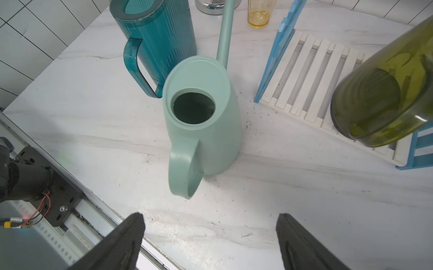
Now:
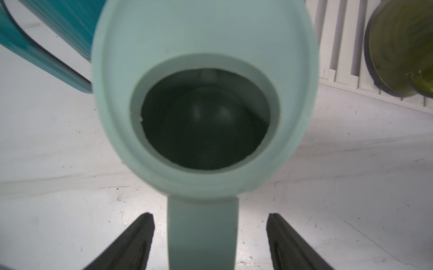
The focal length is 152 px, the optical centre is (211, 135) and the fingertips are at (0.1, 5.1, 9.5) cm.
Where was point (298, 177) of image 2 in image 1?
[265, 178]
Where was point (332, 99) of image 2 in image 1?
[303, 131]
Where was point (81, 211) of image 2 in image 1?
[125, 162]
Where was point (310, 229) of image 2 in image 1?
[266, 216]
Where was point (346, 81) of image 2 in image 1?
[312, 120]
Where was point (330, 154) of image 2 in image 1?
[293, 169]
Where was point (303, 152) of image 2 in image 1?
[272, 162]
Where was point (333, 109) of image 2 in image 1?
[302, 138]
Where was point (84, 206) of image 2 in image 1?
[127, 160]
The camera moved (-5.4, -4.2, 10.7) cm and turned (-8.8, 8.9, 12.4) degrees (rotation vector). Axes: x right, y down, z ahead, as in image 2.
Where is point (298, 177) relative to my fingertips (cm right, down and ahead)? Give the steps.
Same point in image 1: (265, 178)
Lens distortion: small
With the camera's turn undone = (265, 178) rotated by (8.8, -8.9, -12.4) degrees = (244, 143)
Disparity in x = 244 − 298 = -54 px
Pixels from centre = 244 − 211 = 33 px
Depth = (focal length × move right − pixels from centre × move ahead) / disparity = (152 × (-5.4) − 33 × 10.7) / (-54) = (-820.8 − 353.1) / (-54) = -1173.9 / (-54) = 21.7 cm
Right of the camera ≈ 12.4 cm
Down from the camera ≈ 5.7 cm
Offset = (right, down, depth) − fingertips = (12.4, 5.7, 21.7) − (0.1, 5.1, 9.5) = (12.3, 0.6, 12.2) cm
Between the fingers? no
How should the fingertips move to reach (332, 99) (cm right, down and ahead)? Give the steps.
Same point in image 1: (303, 131)
Lens distortion: small
With the camera's turn undone = (303, 131) rotated by (8.8, -8.9, -12.4) degrees = (270, 92)
Disparity in x = 270 − 332 = -62 px
Pixels from centre = 270 − 211 = 59 px
Depth = (focal length × move right − pixels from centre × move ahead) / disparity = (152 × (-5.4) − 59 × 10.7) / (-62) = (-820.8 − 631.3) / (-62) = -1452.1 / (-62) = 23.4 cm
Right of the camera ≈ 18.8 cm
Down from the camera ≈ -5.1 cm
Offset = (right, down, depth) − fingertips = (18.8, -5.1, 23.4) − (0.1, 5.1, 9.5) = (18.7, -10.2, 13.9) cm
Between the fingers? no
